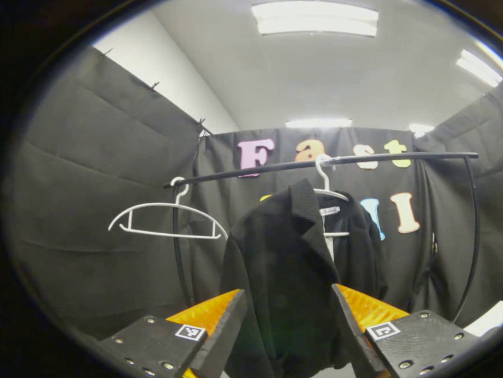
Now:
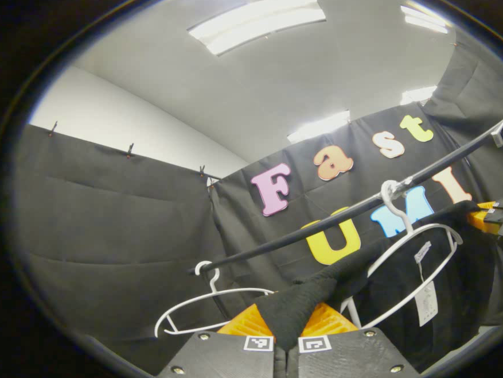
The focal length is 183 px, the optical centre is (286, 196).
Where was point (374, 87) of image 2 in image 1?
[386, 108]
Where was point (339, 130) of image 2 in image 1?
[329, 130]
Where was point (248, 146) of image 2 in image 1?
[248, 117]
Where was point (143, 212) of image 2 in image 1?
[141, 138]
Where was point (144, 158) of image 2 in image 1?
[161, 96]
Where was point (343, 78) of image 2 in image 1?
[362, 91]
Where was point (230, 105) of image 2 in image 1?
[252, 77]
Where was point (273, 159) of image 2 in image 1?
[264, 133]
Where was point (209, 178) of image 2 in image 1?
[203, 130]
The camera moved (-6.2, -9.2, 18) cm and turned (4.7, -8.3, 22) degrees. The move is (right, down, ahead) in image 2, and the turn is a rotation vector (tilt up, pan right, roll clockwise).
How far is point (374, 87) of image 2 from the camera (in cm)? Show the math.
In image 1: (386, 108)
Lens distortion: too large to triangulate
Estimated depth ~ 192.4 cm
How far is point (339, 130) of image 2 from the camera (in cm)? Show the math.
In image 1: (329, 130)
Lens distortion: too large to triangulate
Estimated depth ~ 125.9 cm
